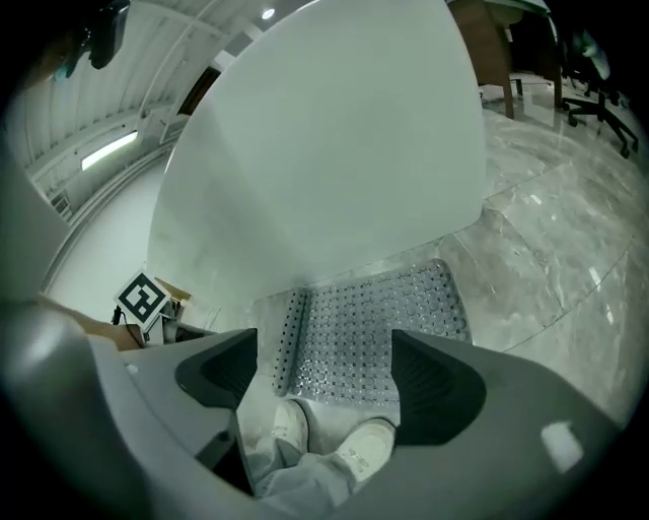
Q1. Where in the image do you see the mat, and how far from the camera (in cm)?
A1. (370,324), 37.6 centimeters

